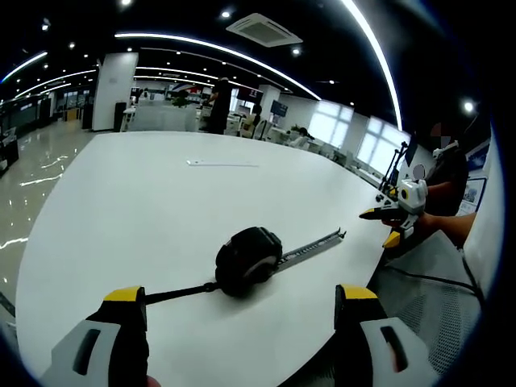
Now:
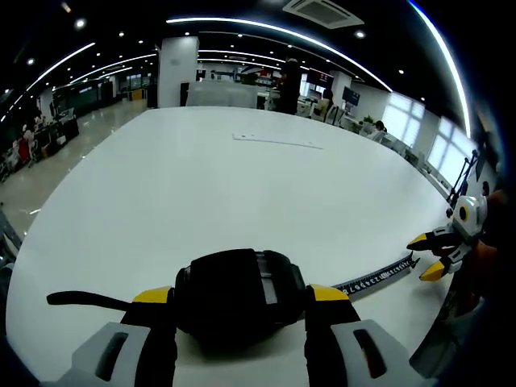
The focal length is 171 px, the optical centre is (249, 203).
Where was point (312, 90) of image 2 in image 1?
[241, 106]
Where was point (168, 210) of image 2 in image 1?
[168, 225]
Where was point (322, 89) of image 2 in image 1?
[252, 105]
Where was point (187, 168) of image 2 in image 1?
[165, 192]
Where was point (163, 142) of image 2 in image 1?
[132, 170]
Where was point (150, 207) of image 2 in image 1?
[153, 225]
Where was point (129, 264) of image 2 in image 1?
[158, 267]
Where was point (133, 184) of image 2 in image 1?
[126, 208]
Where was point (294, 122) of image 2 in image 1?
[230, 144]
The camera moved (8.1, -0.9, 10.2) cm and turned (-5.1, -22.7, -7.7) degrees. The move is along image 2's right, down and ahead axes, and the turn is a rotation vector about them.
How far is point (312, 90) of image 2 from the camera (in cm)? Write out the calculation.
In image 1: (241, 106)
Lens distortion: too large to triangulate
Depth by eye ≈ 306.3 cm
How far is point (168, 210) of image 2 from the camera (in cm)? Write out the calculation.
In image 1: (168, 225)
Lens distortion: too large to triangulate
Depth by eye ≈ 20.7 cm
